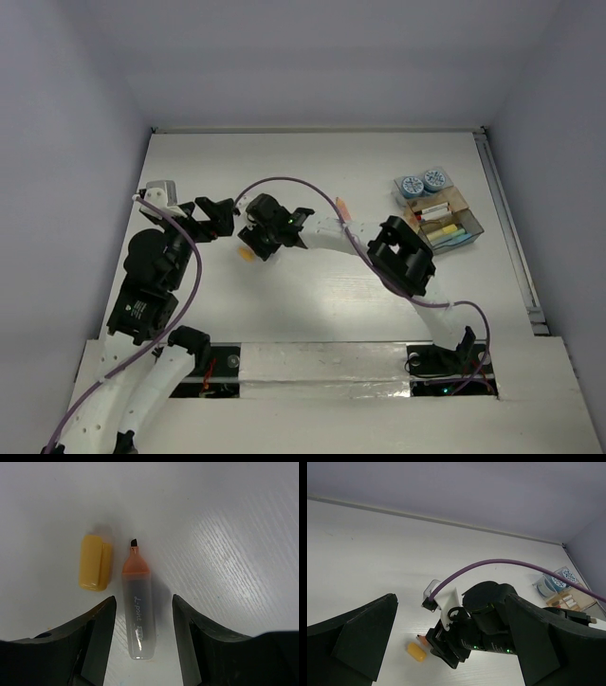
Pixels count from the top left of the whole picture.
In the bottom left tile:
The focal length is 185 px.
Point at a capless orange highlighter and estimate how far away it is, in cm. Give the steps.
Location: (136, 616)
Edges: (132, 540), (143, 659)
Apparent size = √((143 - 132)² + (659 - 540)²) = 120 px
True size ≈ 10.5 cm
Distance = focal length × true size / apparent size = 185 × 10.5 / 120 = 16.2 cm
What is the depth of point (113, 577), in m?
0.160
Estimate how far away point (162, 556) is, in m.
0.155
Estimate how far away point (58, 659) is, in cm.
5.6
